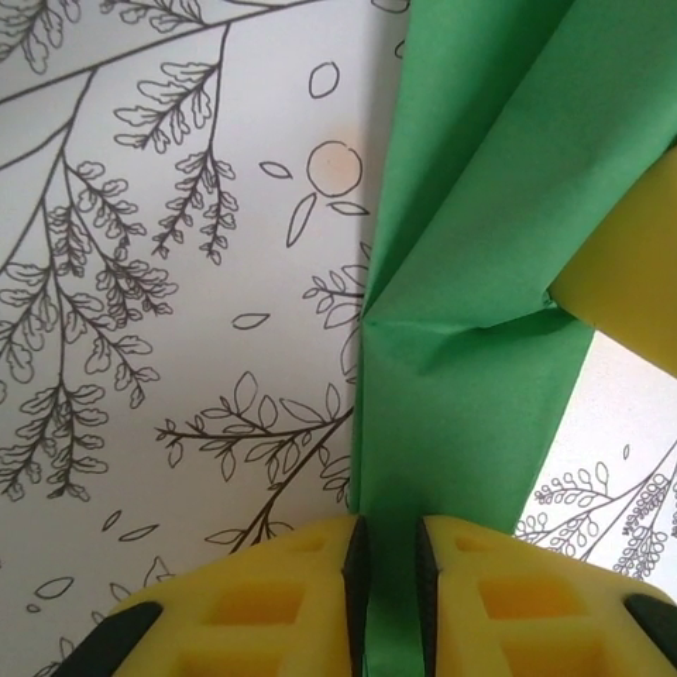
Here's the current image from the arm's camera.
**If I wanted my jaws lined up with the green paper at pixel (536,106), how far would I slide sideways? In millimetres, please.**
right by 20 millimetres

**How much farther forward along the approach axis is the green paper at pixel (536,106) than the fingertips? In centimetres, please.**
1.6 centimetres

